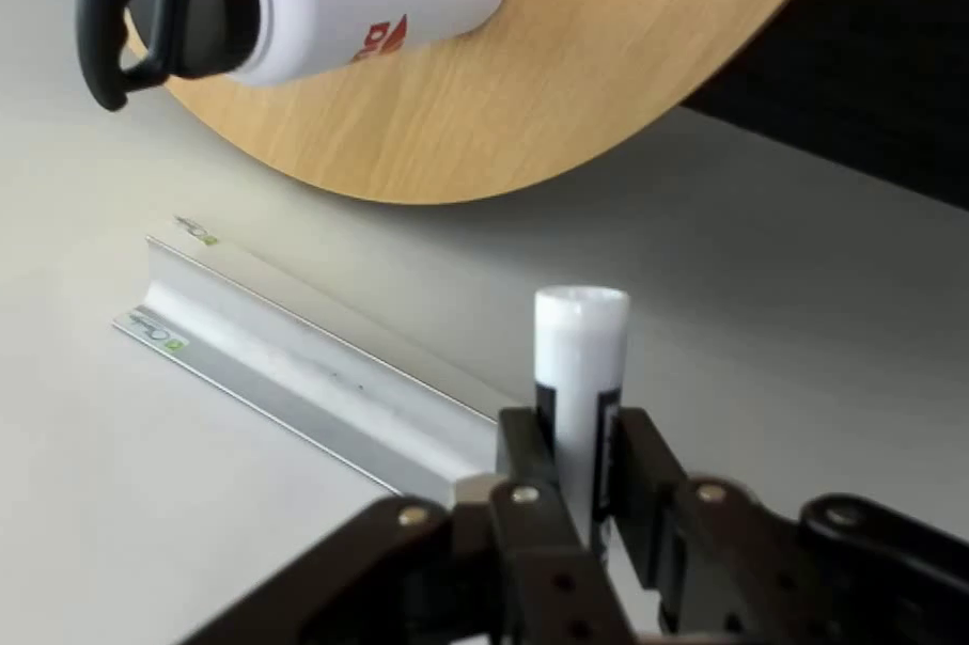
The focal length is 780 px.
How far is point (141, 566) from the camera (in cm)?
36.0
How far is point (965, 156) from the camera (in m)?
0.96
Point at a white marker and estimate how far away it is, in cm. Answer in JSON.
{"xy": [580, 312], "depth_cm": 15.9}
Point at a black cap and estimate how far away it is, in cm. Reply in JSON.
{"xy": [196, 24], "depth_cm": 35.9}
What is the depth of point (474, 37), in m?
0.54
